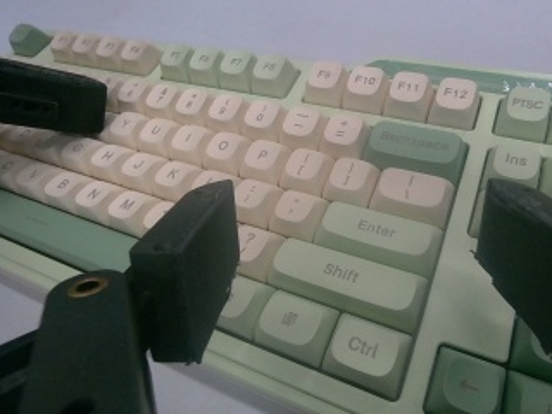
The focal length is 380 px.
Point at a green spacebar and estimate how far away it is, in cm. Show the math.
Pixel: (85, 245)
Opposite edges: (38, 250), (52, 209)
Size in pixels = sqrt((52 - 38)^2 + (250 - 209)^2) = 43 px
Real size: about 1.7 cm
Depth = focal length * real size / size in pixels = 380 * 1.7 / 43 = 15.0 cm
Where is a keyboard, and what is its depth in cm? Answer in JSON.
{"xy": [370, 326], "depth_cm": 11.0}
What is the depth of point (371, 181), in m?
0.138
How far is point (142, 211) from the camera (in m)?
0.145
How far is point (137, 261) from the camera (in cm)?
6.2
